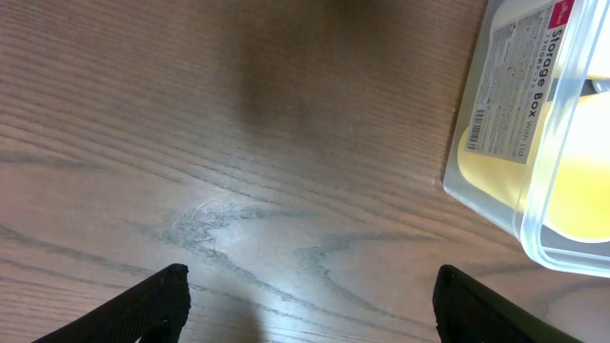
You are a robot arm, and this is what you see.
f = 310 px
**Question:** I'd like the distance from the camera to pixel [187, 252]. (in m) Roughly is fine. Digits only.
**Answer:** 0.23

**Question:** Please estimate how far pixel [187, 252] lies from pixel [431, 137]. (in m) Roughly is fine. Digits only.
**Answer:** 0.20

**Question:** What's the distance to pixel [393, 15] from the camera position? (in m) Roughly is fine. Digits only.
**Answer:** 0.21

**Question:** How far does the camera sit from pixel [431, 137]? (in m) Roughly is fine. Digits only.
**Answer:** 0.23

